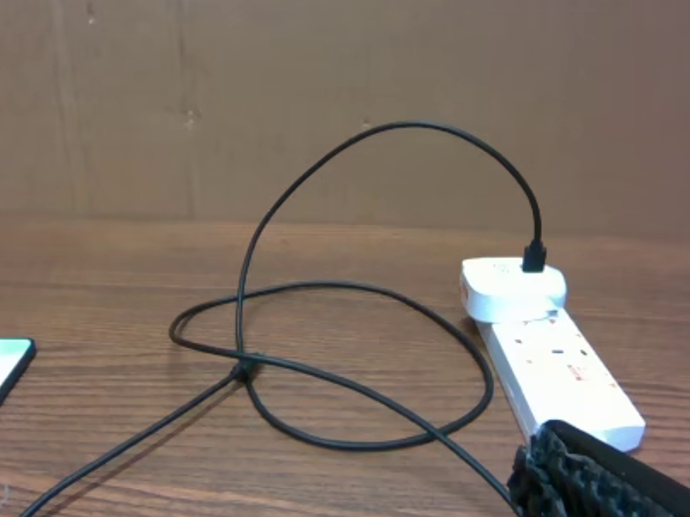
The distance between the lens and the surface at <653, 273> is 557 millimetres.
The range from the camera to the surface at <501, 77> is 568 millimetres.
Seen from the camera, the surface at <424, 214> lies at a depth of 631 millimetres.
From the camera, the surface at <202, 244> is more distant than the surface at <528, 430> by 229 millimetres.
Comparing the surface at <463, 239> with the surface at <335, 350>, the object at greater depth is the surface at <463, 239>.
